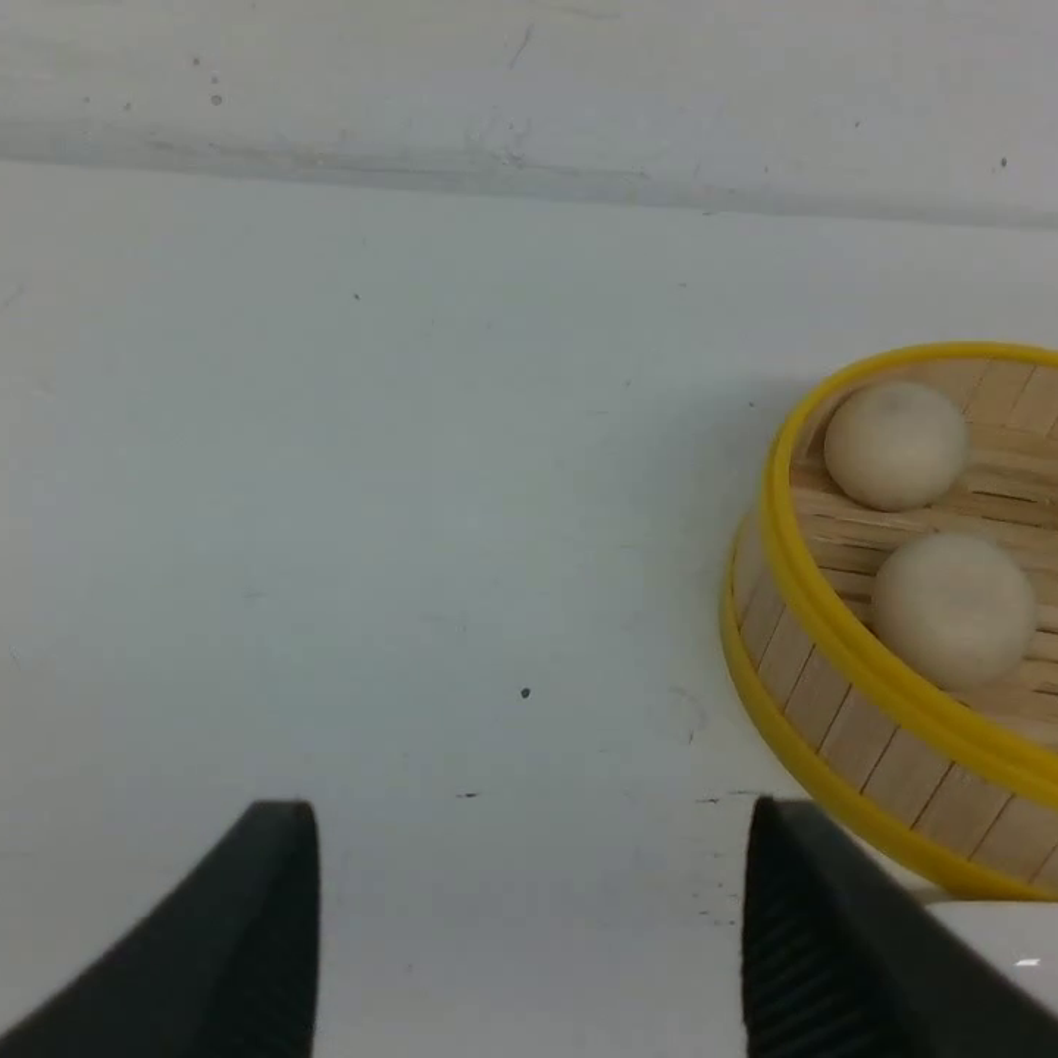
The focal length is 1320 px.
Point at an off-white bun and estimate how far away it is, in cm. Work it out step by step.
Position in the image: (900, 428)
Opposite edges: (823, 445), (967, 445)
Span in the image = 967 − 823 = 144 px
True span ≈ 5.3 cm
Distance from the camera = focal length × true span / span in the image = 1320 × 5.3 / 144 = 48.6 cm
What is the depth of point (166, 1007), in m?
0.083
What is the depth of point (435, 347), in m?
0.603
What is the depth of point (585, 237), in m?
0.693
